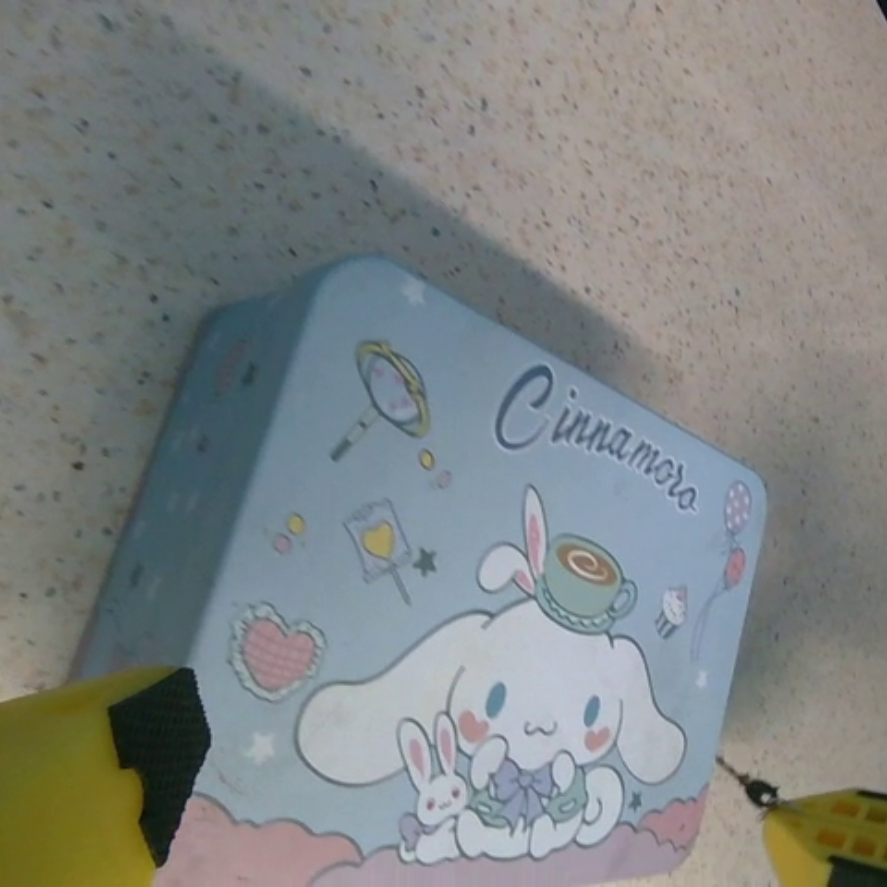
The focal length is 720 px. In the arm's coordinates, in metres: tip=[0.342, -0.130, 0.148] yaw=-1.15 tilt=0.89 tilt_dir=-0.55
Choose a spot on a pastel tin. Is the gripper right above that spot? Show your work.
Pastel tin: pixel (414, 536)
Where the gripper would land: (323, 617)
Offset right in the image ≈ 0.020 m
Offset up in the image ≈ 0.013 m
Image right, in the arm's axes = (cos(yaw), sin(yaw)) = (cos(-1.15), sin(-1.15)) = (0.408, -0.913)
Image up, in the arm's axes = (-sin(yaw), cos(yaw)) = (0.913, 0.408)
Move = offset right · image right + offset up · image up = 0.020 · (0.408, -0.913) + 0.013 · (0.913, 0.408) = (0.020, -0.013) m
Goal = tip + move = (0.342, -0.130) + (0.020, -0.013) = (0.362, -0.143) m
Length of the move = √(0.020² + (-0.013)²) = 0.024 m
Lined up (within 0.02 m)? 0.024 ≥ 0.02, so no
